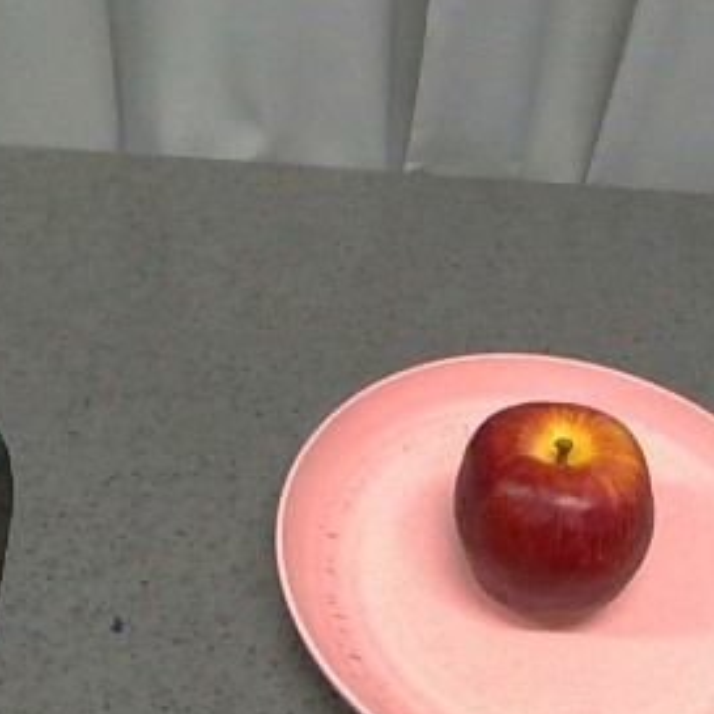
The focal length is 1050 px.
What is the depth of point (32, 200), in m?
0.679
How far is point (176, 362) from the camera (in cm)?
54.8
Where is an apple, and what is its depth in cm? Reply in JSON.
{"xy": [553, 500], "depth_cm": 38.0}
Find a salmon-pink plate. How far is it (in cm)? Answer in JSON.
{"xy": [657, 710], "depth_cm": 38.6}
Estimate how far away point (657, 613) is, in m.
0.420
